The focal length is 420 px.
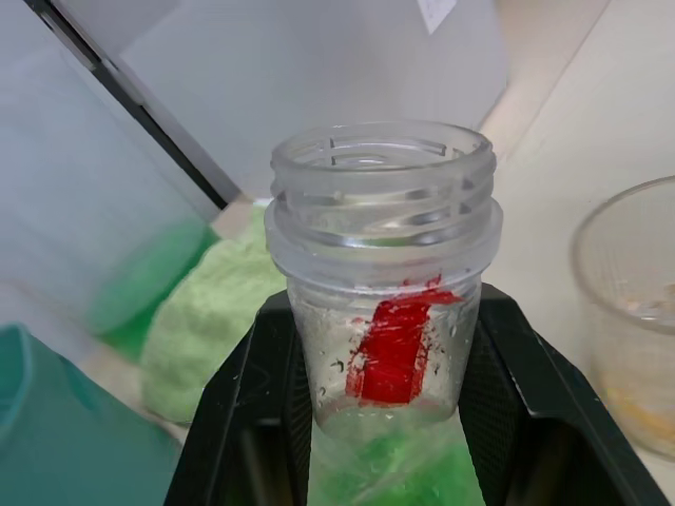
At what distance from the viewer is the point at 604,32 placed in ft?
1.414

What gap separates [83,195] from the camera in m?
0.340

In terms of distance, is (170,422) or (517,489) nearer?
(517,489)

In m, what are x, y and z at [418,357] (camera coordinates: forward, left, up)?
(0.067, -0.013, -0.017)

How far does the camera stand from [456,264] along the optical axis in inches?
2.45

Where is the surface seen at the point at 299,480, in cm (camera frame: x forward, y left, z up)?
(6.4, 0.6, -3.6)

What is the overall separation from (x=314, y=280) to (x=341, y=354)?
0.043 feet

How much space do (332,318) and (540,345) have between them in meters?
0.032

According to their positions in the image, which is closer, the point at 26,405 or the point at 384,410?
the point at 384,410

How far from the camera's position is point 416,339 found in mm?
65

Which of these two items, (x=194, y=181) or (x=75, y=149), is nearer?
(x=75, y=149)

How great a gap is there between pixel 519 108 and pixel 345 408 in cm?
42.2

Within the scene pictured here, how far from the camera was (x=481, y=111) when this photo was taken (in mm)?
394

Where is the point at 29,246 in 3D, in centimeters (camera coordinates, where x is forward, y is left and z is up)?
(33.0, 24.5, 0.2)

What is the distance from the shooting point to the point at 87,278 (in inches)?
13.94

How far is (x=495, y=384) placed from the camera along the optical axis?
62 mm

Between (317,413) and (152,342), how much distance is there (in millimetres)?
307

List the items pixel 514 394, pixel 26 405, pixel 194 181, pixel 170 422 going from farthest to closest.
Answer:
pixel 194 181
pixel 170 422
pixel 26 405
pixel 514 394

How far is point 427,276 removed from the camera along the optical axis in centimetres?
6.1

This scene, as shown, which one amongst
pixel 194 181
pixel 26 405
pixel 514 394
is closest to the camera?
pixel 514 394

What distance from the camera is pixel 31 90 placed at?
0.316 meters

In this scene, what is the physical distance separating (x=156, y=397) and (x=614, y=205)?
0.334 m
